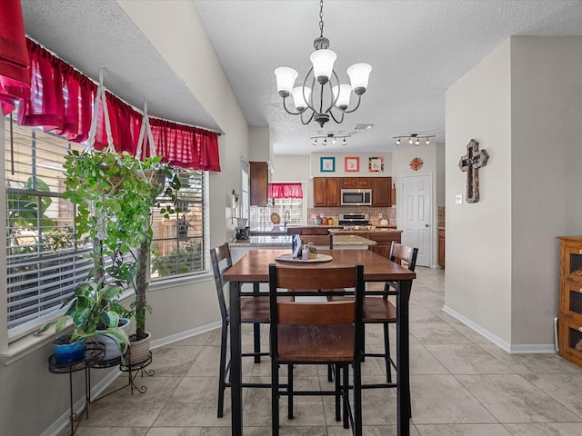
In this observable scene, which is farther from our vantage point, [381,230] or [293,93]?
[381,230]

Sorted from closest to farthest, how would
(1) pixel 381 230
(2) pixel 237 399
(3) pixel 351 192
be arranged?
(2) pixel 237 399
(1) pixel 381 230
(3) pixel 351 192

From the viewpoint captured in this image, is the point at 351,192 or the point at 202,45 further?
the point at 351,192

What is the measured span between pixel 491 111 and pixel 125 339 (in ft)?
11.3

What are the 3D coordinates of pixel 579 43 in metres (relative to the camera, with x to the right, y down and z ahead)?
(2.46, -1.49, 2.64)

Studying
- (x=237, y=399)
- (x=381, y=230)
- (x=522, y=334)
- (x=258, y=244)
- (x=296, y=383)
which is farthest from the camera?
(x=381, y=230)

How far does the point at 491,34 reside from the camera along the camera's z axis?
263cm

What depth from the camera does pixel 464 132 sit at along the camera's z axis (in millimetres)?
3344

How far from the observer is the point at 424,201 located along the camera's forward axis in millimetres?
6816

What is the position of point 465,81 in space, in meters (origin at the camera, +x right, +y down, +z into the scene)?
(1.88, -1.48, 3.36)

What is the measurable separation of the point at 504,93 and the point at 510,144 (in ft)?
1.57

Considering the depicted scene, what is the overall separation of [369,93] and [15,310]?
13.0 ft

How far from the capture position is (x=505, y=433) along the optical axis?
5.46ft

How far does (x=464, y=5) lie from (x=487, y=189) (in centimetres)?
157

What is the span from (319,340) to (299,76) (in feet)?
9.42

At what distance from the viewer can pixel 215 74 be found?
2.95m

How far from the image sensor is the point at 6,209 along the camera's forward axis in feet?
4.64

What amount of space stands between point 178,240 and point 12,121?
175 centimetres

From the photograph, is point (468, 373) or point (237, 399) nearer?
point (237, 399)

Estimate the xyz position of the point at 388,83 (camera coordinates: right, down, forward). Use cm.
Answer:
(115, -159, 366)

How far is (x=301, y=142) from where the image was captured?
651 cm

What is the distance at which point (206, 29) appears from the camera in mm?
2549

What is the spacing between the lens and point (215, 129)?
329 cm
